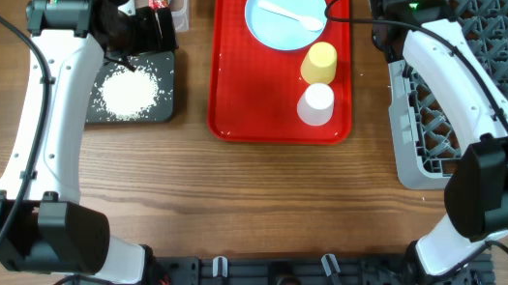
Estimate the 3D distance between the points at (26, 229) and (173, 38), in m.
0.338
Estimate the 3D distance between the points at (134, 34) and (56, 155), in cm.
25.6
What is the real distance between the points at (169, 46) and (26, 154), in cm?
30.2
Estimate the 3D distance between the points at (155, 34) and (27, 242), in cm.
33.3
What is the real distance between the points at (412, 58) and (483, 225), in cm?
21.7
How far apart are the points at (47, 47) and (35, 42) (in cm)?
1.6
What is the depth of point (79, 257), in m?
0.433
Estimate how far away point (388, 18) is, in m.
0.581
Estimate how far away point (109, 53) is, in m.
0.660
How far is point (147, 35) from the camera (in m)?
0.655
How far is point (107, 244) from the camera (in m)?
0.495
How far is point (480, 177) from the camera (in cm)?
43.5
